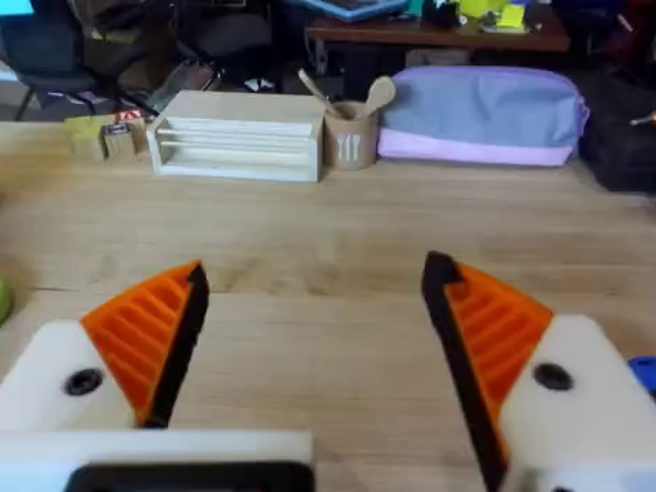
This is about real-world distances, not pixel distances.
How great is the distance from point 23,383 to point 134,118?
21.89 inches

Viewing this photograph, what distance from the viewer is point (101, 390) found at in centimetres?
11.5

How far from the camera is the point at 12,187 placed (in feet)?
1.759

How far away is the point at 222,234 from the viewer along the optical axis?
0.478 meters

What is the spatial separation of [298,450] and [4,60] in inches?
93.50

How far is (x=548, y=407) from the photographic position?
0.373ft

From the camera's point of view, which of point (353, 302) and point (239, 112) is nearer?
point (353, 302)

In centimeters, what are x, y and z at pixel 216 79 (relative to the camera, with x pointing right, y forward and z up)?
(-58.8, 260.7, 87.7)

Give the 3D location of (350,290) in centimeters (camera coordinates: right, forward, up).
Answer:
(1.9, 42.0, -3.7)

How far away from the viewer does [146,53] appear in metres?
2.363

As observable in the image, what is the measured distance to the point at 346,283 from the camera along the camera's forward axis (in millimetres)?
428

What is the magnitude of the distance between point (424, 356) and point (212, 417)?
0.155m

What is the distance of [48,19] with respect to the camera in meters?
1.838

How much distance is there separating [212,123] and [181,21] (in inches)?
80.74

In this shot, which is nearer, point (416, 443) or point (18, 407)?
point (18, 407)

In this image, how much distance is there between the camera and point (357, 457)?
0.308 m

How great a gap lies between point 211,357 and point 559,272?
0.303m

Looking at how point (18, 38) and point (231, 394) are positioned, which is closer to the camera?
point (231, 394)

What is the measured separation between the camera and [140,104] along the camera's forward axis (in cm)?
235.0

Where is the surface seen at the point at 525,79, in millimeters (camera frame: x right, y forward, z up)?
(211, 544, 178)

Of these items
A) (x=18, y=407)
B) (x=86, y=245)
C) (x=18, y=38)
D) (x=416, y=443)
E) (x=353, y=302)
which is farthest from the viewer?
(x=18, y=38)

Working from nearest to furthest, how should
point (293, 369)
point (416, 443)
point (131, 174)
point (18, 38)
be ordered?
point (416, 443), point (293, 369), point (131, 174), point (18, 38)

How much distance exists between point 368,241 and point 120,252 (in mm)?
229
